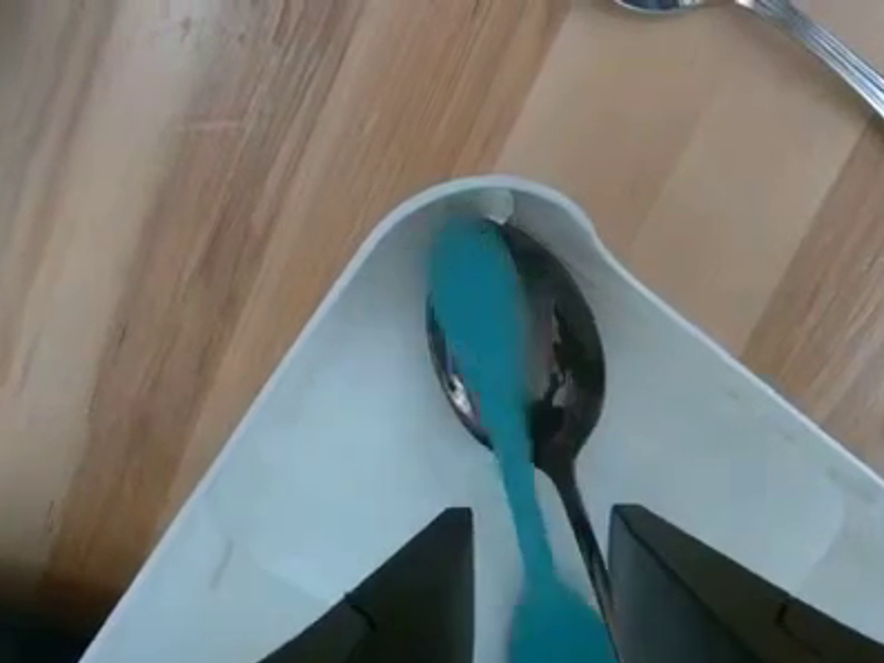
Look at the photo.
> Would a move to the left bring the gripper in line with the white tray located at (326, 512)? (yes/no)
yes
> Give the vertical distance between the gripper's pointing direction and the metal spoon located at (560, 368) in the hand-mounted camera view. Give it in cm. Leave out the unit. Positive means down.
-0.4
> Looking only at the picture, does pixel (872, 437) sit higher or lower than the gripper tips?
higher
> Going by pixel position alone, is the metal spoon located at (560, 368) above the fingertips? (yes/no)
yes
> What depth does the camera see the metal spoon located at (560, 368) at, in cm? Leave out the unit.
17.5
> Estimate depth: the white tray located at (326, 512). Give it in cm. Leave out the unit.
21.1
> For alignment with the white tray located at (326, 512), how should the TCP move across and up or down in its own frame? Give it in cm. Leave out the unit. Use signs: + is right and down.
-5.7, 4.6
